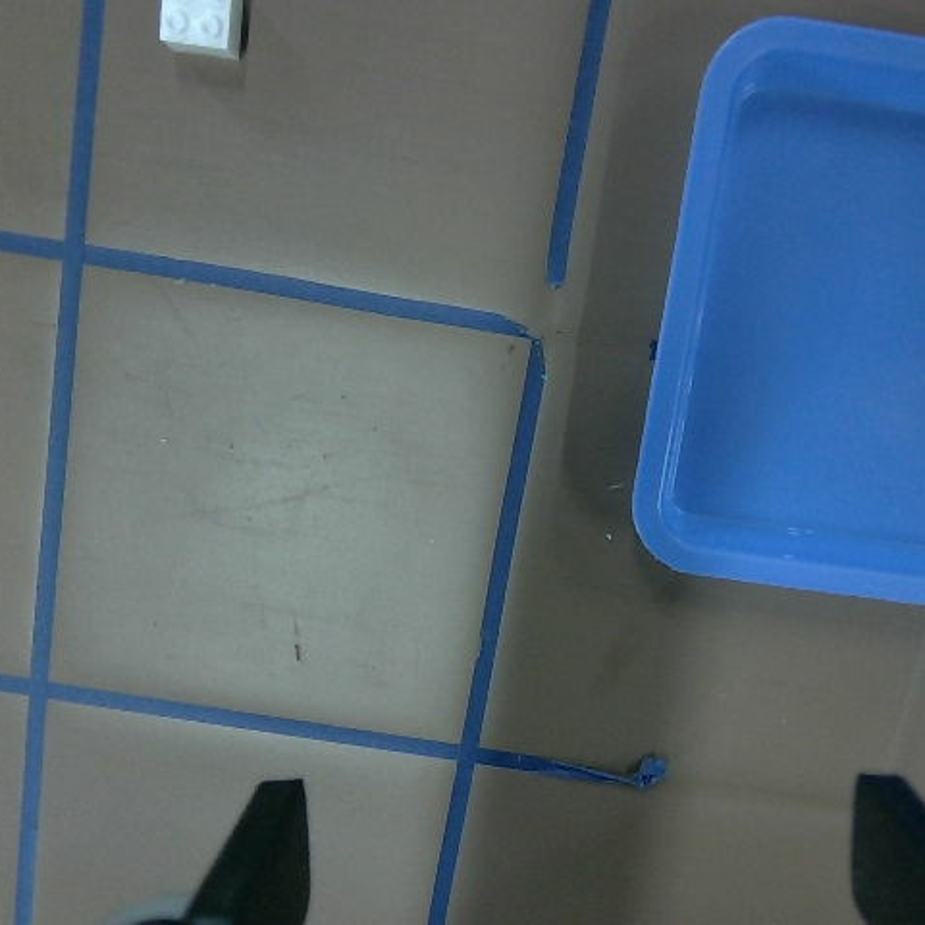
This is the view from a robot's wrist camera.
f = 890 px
Q: If we only count the gripper's forward direction, how far is the tray at (916, 347) from the fingertips?
a. 0.471 m
b. 0.310 m
c. 0.134 m
d. 0.204 m
A: b
Q: What side-to-side motion aligns the claw with the tray at (916, 347)?
a. right 0.194 m
b. left 0.194 m
A: a
Q: In the camera on the hand, the tray at (916, 347) is how much up or down from the gripper center line?
a. up 0.086 m
b. down 0.086 m
A: a
